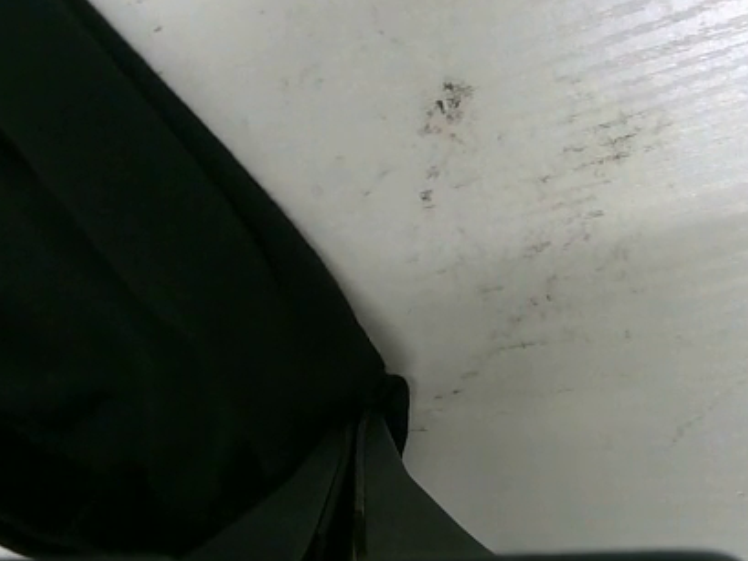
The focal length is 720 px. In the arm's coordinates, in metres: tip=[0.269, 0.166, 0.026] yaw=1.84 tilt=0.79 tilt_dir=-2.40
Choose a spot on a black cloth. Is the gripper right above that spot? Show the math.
Black cloth: at (70, 328)
Where the gripper would land: (377, 417)
Error right in the picture ~ -0.086 m
Error up in the picture ~ 0.014 m
Picture right, in the arm's axes = (cos(yaw), sin(yaw)) = (cos(1.84), sin(1.84)) = (-0.266, 0.964)
Picture up, in the arm's axes = (-sin(yaw), cos(yaw)) = (-0.964, -0.266)
Move = error right * picture right + error up * picture up = -0.086 * (-0.266, 0.964) + 0.014 * (-0.964, -0.266) = (0.009, -0.087) m
Goal = tip + move = (0.269, 0.166) + (0.009, -0.087) = (0.278, 0.079) m
Length of the move = sqrt(0.009**2 + (-0.087)**2) = 0.087 m
Lined up (within 0.02 m)? 0.087 >= 0.02, so no
